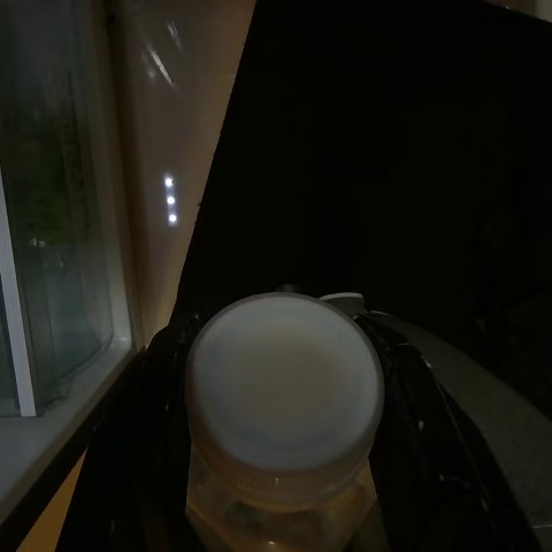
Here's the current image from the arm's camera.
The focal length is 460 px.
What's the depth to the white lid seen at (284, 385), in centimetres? 8.2 centimetres
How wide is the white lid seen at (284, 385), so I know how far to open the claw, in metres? 0.034 metres
